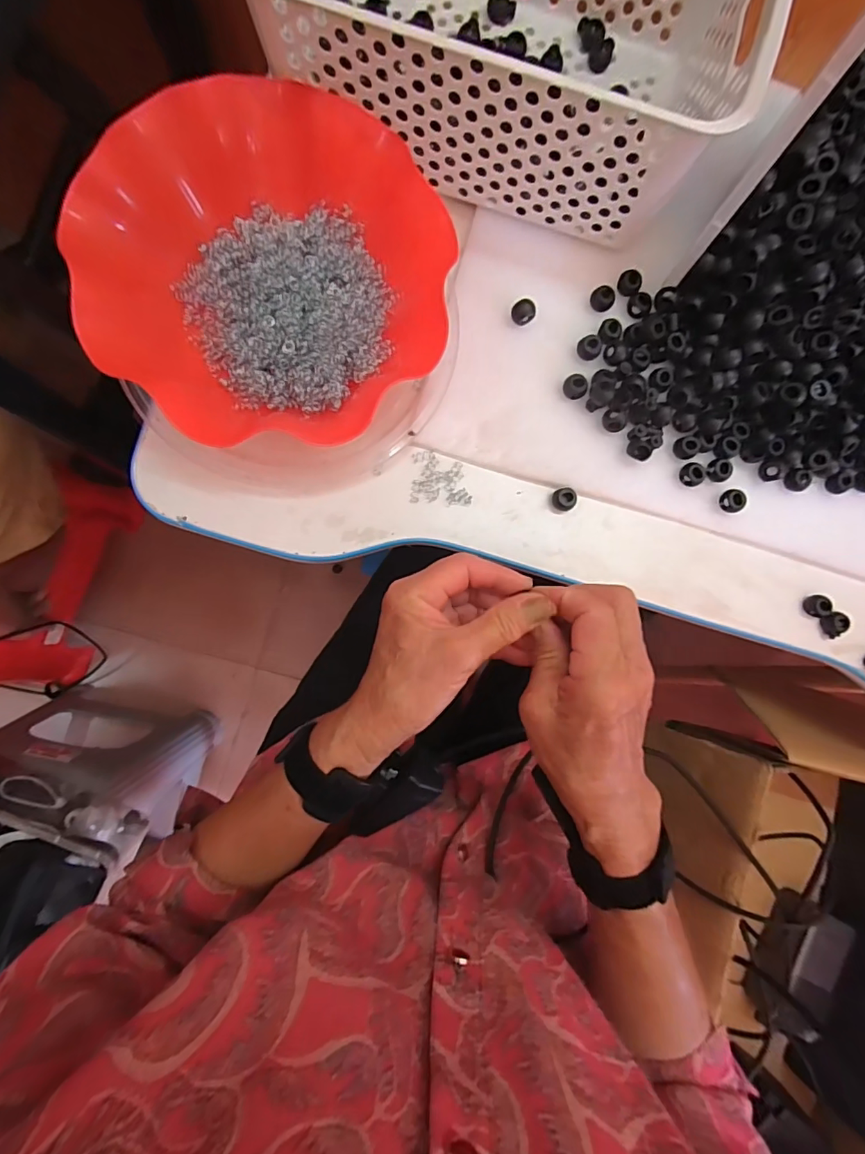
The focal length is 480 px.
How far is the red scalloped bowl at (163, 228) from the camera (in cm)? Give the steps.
Edge pixels: (56, 246), (459, 246)
True span ≈ 26.6 cm
Apparent span = 459 - 56 = 403 px
Distance = focal length * true span / apparent span = 480 * 26.6 / 403 = 31.7 cm
